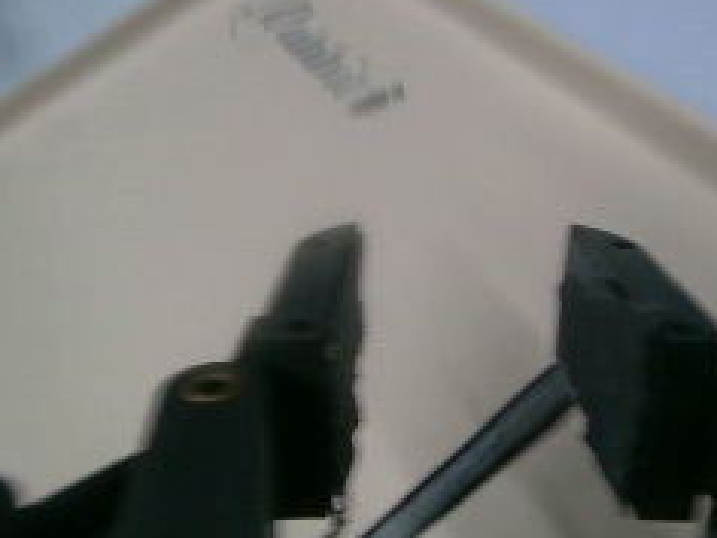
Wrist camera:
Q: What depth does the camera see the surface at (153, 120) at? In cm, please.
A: 25.6 cm
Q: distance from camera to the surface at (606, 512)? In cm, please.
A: 13.2 cm
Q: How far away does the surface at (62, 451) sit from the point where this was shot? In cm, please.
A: 18.6 cm
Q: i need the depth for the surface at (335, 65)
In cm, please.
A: 23.8 cm
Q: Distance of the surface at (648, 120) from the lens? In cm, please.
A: 17.3 cm
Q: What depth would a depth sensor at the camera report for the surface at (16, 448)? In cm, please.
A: 19.2 cm
